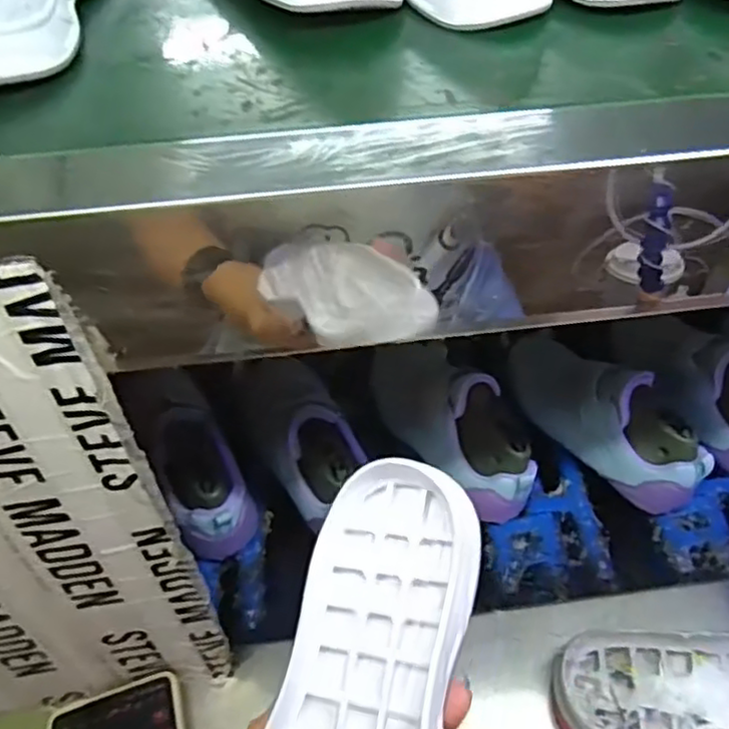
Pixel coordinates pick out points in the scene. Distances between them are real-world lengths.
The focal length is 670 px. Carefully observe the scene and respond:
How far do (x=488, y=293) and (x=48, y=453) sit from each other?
52.7 cm

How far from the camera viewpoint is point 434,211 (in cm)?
64.0

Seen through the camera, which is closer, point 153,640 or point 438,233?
point 153,640

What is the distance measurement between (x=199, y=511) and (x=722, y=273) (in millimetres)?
555

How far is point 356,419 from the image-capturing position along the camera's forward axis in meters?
0.64

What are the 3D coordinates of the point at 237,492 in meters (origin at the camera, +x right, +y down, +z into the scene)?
(-0.097, 0.101, 0.546)

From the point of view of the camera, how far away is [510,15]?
0.34m

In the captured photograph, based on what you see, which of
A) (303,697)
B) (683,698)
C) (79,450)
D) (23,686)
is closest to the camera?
(303,697)

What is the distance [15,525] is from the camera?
0.35m

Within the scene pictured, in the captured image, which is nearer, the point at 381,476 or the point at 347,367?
the point at 381,476

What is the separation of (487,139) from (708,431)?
0.41 meters

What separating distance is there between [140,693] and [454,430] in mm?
288

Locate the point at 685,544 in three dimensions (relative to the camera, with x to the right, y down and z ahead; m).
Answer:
(0.270, 0.151, 0.536)

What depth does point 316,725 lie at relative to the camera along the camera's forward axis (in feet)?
0.92

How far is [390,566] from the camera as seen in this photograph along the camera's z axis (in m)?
0.29

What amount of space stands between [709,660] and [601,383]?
0.717 feet

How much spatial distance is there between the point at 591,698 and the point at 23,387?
1.216 feet

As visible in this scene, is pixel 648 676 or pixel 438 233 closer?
pixel 648 676

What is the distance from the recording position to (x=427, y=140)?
0.26m

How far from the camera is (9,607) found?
40.2 cm

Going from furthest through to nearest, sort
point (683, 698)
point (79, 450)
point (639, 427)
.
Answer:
point (639, 427) → point (683, 698) → point (79, 450)

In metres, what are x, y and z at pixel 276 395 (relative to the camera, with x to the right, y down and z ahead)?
(-0.076, 0.028, 0.624)

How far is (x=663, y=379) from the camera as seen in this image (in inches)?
24.09
